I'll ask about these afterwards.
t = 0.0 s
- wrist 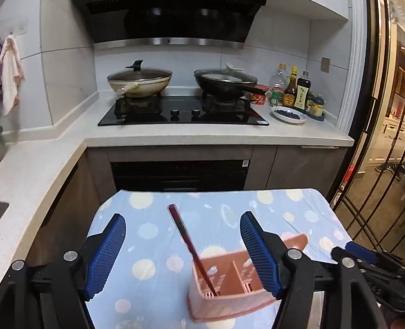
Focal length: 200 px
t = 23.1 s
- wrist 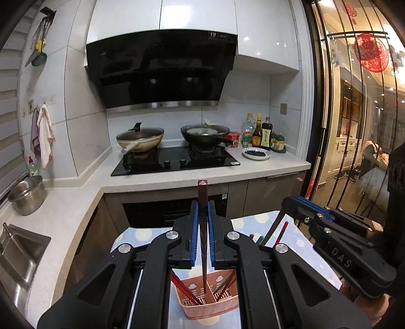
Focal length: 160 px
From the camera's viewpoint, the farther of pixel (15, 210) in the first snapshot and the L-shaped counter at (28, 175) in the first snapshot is the L-shaped counter at (28, 175) in the first snapshot.
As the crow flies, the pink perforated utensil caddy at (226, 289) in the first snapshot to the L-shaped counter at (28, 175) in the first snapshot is 61.2cm.
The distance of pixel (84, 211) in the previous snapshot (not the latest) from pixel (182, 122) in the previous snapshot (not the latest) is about 53.1cm.
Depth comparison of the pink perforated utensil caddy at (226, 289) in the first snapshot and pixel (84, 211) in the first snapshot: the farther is pixel (84, 211) in the first snapshot.
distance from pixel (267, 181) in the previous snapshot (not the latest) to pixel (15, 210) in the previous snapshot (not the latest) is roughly 98.8cm
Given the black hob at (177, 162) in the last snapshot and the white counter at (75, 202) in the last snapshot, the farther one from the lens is the black hob.
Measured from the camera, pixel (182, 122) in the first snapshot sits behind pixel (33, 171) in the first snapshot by 35.2cm.
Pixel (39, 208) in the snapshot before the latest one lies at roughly 35.7cm from the camera.
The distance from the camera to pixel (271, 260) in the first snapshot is 7.6cm.
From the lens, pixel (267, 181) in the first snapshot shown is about 93.7cm away.
